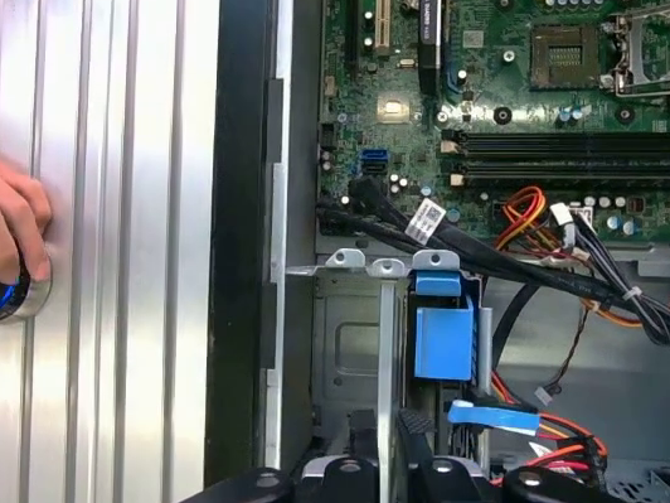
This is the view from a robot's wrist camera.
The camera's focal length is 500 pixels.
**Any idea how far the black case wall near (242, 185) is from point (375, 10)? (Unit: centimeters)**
The direct distance between the black case wall near (242, 185) and point (375, 10) works out to 20.6 centimetres.

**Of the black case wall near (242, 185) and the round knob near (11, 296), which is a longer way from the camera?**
Between the black case wall near (242, 185) and the round knob near (11, 296), the greater distance from the camera belongs to the round knob.

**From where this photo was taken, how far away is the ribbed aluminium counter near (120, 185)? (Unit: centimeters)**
From the lens, the ribbed aluminium counter near (120, 185) is about 38.7 centimetres away.

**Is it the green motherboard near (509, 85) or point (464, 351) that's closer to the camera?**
The nearer to the camera, of the green motherboard near (509, 85) and point (464, 351), is point (464, 351).

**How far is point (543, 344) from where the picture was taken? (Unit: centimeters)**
Along the camera's viewing axis, point (543, 344) is 32.7 centimetres out.

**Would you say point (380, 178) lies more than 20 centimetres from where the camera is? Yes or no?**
yes

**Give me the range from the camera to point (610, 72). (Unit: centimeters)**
From the lens, point (610, 72) is about 30.5 centimetres away.

